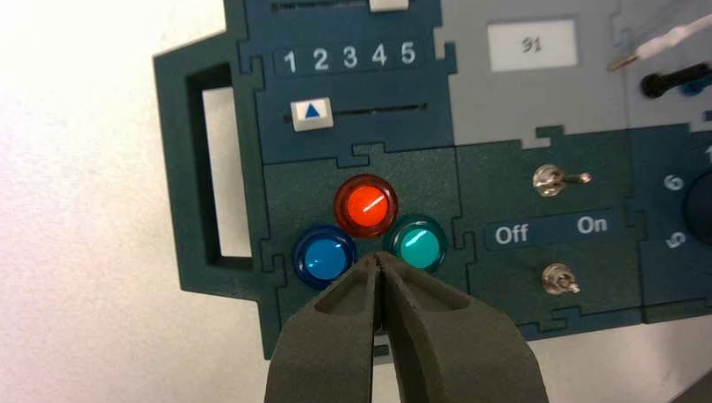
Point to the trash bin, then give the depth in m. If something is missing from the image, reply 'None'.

None

